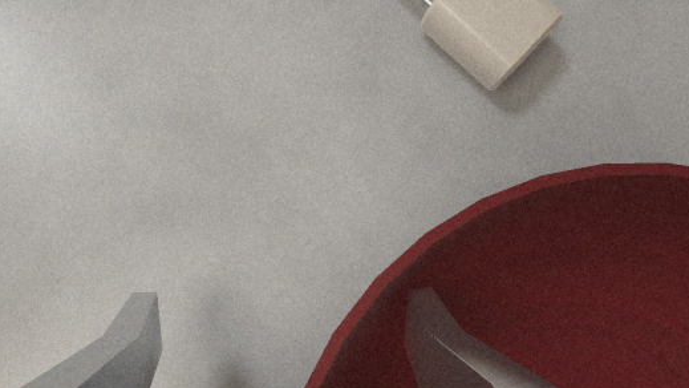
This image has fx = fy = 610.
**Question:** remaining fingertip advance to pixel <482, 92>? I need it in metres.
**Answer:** 0.071m

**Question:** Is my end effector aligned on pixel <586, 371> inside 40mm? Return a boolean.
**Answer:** False

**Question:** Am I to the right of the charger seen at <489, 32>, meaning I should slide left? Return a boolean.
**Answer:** False

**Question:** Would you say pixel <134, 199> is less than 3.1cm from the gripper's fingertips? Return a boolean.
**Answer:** False

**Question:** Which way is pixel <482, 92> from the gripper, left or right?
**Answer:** Right

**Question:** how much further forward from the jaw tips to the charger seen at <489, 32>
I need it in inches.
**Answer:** 2.4in

